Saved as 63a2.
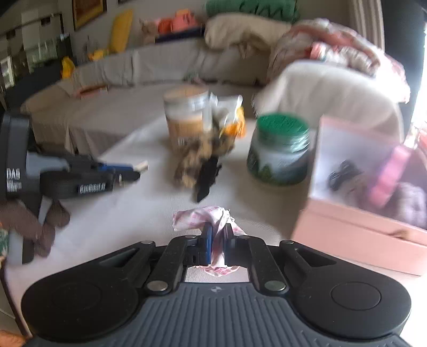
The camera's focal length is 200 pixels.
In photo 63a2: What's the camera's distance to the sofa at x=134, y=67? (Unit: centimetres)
116.5cm
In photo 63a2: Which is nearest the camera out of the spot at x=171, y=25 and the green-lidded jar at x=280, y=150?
The green-lidded jar at x=280, y=150
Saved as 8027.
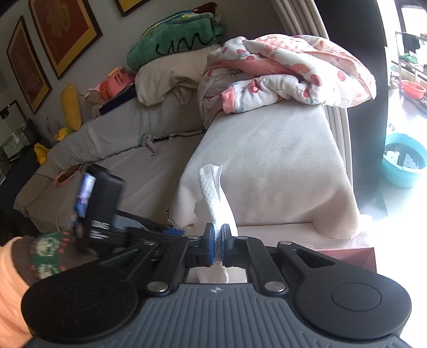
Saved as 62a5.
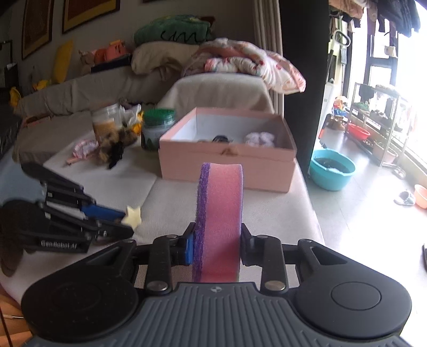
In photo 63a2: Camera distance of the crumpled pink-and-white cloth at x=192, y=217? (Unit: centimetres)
12.7cm
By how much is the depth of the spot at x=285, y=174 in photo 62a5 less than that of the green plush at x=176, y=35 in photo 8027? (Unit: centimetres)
37.7cm
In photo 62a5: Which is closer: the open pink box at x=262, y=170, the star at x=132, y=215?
The star
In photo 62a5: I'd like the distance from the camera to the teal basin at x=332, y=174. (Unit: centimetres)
108.6cm
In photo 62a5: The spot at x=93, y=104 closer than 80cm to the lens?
No
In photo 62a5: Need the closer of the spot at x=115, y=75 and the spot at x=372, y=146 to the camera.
The spot at x=115, y=75
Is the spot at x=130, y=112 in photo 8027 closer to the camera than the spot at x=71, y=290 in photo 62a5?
No
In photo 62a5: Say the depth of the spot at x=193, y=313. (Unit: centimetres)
4.5cm
